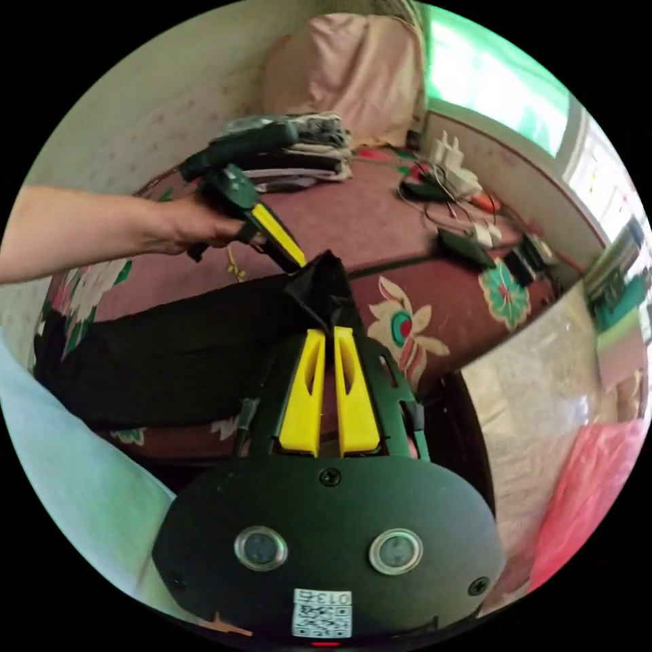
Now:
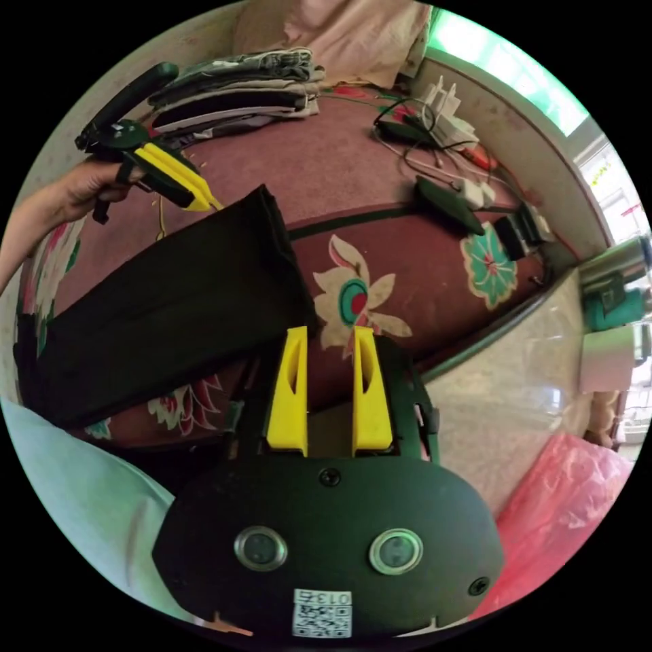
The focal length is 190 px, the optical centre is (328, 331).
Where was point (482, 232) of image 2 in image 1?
[494, 266]
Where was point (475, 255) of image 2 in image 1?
[491, 287]
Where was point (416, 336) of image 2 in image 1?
[452, 354]
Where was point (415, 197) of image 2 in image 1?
[438, 245]
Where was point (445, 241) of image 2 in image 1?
[466, 278]
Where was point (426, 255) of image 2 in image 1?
[452, 290]
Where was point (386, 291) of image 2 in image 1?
[426, 318]
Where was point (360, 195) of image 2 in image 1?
[397, 246]
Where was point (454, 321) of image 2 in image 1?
[482, 341]
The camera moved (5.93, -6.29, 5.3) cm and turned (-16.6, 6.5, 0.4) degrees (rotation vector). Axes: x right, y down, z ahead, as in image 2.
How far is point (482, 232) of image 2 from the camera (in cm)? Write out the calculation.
Same point in image 1: (494, 266)
Lens distortion: too large to triangulate
Estimated depth ≈ 29.5 cm
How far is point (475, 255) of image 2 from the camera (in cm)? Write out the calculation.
Same point in image 1: (491, 287)
Lens distortion: too large to triangulate
Estimated depth ≈ 32.0 cm
